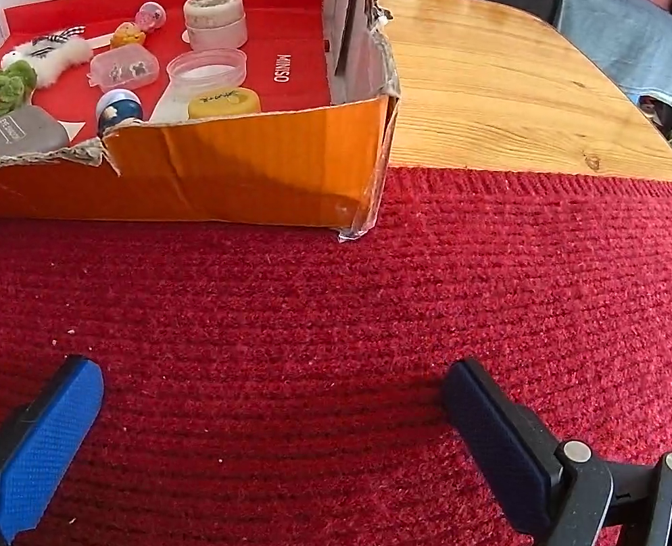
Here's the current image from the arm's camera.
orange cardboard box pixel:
column 206, row 176
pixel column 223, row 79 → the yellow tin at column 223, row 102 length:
4.9 centimetres
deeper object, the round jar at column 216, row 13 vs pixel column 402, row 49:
pixel column 402, row 49
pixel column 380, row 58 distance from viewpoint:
12.2 centimetres
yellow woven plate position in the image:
not visible
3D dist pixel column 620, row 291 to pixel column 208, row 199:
16.4 centimetres
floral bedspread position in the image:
floral bedspread not found
